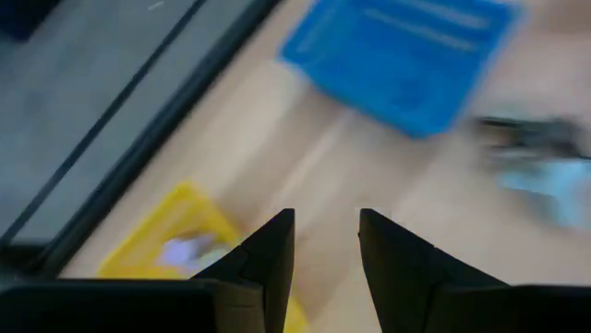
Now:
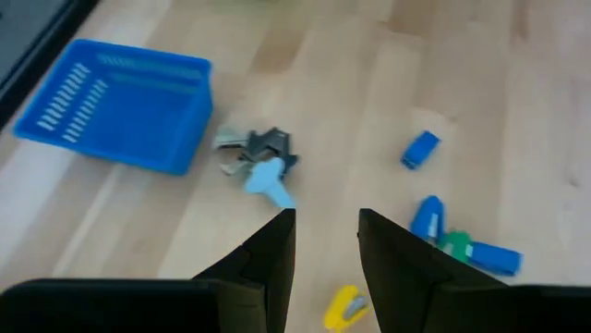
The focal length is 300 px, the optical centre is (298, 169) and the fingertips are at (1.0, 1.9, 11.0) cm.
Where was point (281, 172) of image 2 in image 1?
[580, 178]
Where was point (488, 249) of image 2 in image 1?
out of view
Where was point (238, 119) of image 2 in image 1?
[515, 92]
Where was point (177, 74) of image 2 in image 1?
[458, 20]
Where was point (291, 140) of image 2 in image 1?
[582, 136]
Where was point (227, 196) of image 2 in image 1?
[473, 180]
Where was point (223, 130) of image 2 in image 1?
[497, 104]
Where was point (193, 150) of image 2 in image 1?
[455, 118]
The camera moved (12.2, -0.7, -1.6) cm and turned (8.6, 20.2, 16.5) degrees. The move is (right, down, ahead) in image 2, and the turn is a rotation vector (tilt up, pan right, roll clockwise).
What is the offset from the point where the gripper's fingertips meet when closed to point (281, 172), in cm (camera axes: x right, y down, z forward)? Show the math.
Match in image 1: (580, 178)
Lens distortion: small
Without the rotation = (580, 178) rotated by (-8.6, -20.2, -16.5) degrees = (425, 166)
Disparity in x = 425 - 281 = 144 px
Pixels from centre = 425 - 298 = 127 px
Depth = (focal length * move right - pixels from centre * move ahead) / disparity = (300 * 12.2 - 127 * (-1.6)) / 144 = (3660 - (-203.2)) / 144 = 3863.2 / 144 = 26.8 cm
Right of the camera = (x - centre x) * depth / focal length = (281 - 298) * 26.8 / 300 = -1.5 cm
Down from the camera = (y - centre y) * depth / focal length = (172 - 169) * 26.8 / 300 = 0.3 cm
From the fingertips = (right, down, depth) - fingertips = (-1.5, 0.3, 26.8) - (1.0, 1.9, 11.0) = (-2.5, -1.6, 15.8) cm
If I closed now, would that point be between the fingertips? no
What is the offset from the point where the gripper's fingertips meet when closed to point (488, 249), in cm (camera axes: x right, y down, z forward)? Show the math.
Match in image 1: out of view, so can't triangulate
Depth by eye ≈ 25.0 cm
Right of the camera ≈ 16.1 cm
Down from the camera ≈ 6.7 cm
From the fingertips = (right, down, depth) - fingertips = (16.1, 6.7, 25.0) - (1.0, 1.9, 11.0) = (15.1, 4.8, 14.0) cm
If I closed now, would that point be between the fingertips? no
